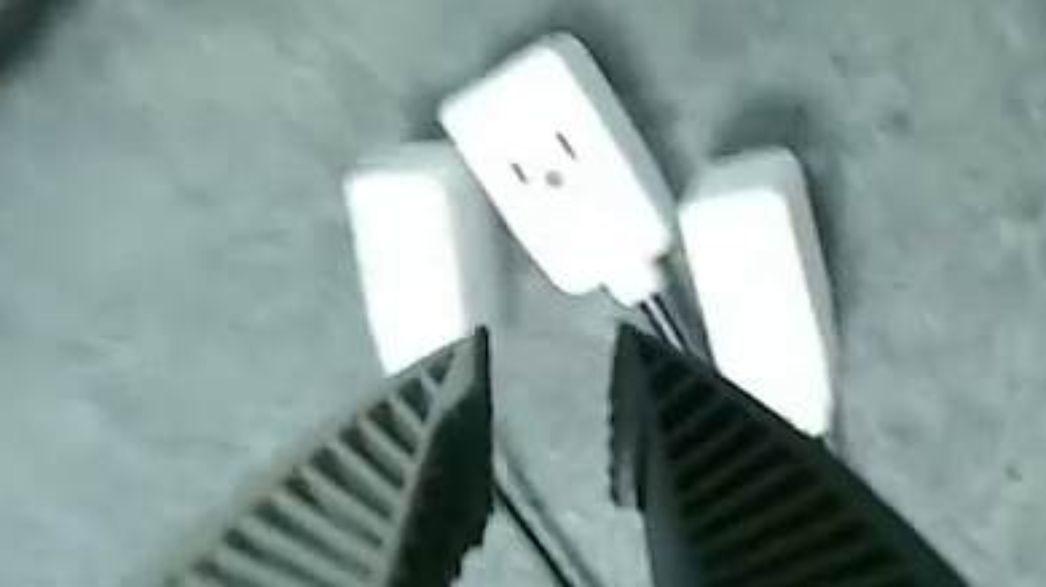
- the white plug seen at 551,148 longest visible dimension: 0.058 metres
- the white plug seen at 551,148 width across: 0.033 metres
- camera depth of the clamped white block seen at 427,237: 0.250 metres
